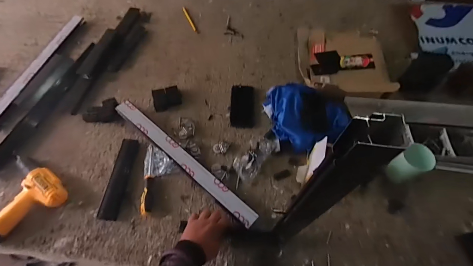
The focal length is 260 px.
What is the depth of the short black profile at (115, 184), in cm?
74.4
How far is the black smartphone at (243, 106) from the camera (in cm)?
88.4
